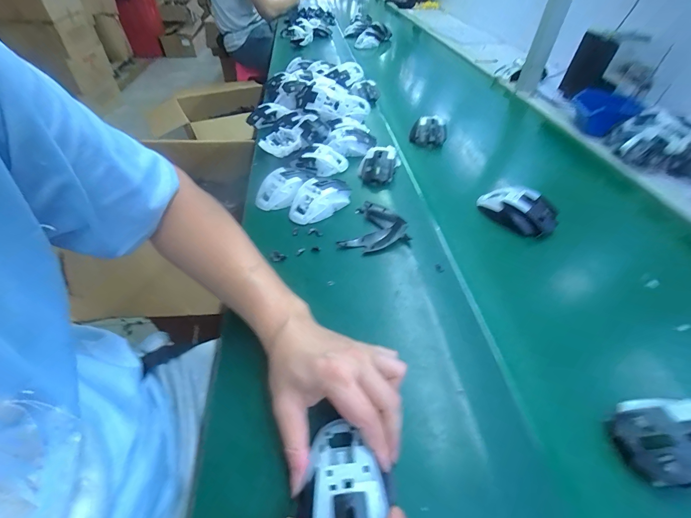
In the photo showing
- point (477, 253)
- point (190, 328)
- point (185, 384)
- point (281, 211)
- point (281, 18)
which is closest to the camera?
point (185, 384)

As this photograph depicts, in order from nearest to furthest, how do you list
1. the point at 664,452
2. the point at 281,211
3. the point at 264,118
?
the point at 664,452 < the point at 281,211 < the point at 264,118

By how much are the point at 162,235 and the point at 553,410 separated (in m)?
0.453

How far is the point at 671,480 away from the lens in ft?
0.819

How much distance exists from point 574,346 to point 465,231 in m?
0.448

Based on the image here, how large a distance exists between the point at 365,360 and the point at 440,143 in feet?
1.790

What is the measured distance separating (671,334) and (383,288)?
73.0 cm

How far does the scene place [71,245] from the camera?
0.283 meters

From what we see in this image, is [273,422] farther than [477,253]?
No

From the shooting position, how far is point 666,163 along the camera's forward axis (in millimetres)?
573

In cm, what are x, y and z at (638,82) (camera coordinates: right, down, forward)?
(70.7, -42.6, 74.5)

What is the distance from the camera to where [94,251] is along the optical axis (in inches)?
11.73

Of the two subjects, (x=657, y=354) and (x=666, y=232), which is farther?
(x=657, y=354)

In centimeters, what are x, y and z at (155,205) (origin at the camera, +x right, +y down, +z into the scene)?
(-19.4, -5.5, 31.6)

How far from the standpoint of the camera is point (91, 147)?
251 millimetres

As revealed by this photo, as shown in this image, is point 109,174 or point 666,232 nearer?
point 109,174

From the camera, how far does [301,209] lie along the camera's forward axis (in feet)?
1.636

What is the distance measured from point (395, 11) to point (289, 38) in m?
1.162

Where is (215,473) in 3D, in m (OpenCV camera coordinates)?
(-0.116, 0.192, 0.277)

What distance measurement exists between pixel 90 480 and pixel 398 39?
2485 millimetres

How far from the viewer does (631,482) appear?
25.9 cm

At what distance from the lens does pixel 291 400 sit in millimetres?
269

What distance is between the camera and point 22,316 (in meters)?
0.217
